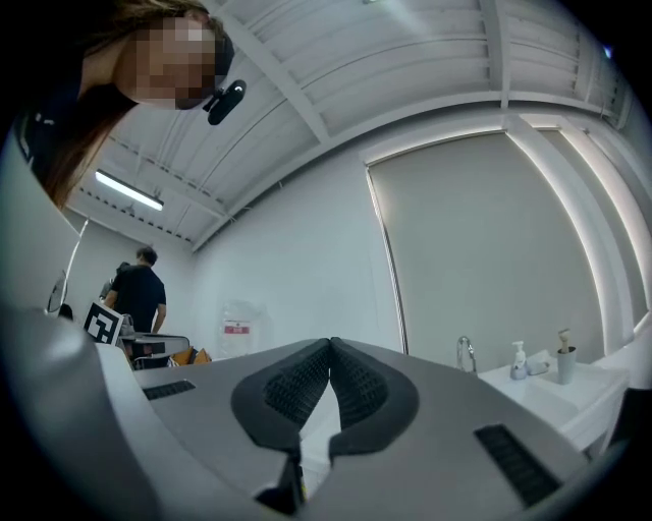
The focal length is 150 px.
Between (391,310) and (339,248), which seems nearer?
(391,310)

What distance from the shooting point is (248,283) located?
5.218 feet

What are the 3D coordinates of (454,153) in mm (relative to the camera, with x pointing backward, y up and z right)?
(-1018, 1027, 1206)

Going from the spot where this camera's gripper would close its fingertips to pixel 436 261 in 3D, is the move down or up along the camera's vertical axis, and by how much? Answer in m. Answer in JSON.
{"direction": "up", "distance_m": 0.058}

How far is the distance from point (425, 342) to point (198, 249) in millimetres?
4865

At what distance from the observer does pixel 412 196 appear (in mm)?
1139

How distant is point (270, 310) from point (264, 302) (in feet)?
0.41

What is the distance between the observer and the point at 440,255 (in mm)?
905

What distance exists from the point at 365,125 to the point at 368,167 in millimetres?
431

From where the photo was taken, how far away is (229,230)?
242.3cm

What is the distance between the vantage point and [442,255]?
0.90 meters

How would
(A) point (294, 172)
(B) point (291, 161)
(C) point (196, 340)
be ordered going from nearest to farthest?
(B) point (291, 161), (A) point (294, 172), (C) point (196, 340)

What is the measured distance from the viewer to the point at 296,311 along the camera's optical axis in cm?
112.1

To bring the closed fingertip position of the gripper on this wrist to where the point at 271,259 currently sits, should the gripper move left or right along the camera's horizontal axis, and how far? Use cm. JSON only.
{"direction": "left", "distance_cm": 54.5}

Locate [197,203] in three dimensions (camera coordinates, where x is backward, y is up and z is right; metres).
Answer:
(-1.931, 0.935, -2.059)

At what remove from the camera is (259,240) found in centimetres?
173.4

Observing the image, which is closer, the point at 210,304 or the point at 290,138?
the point at 290,138

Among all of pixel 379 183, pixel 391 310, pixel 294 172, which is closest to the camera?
pixel 391 310

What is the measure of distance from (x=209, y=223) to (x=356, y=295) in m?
3.29

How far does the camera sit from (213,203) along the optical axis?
215.0 centimetres

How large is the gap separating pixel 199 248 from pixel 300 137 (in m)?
3.81

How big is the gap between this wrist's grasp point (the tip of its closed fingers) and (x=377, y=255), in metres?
0.88

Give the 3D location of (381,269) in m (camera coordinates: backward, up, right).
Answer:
(-0.883, -0.044, 0.323)

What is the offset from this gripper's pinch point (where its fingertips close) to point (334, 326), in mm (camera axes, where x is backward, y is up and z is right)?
(-816, -351, 55)

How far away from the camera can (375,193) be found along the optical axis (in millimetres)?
1332

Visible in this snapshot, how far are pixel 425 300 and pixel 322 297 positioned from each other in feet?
2.24

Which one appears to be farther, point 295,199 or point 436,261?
point 295,199
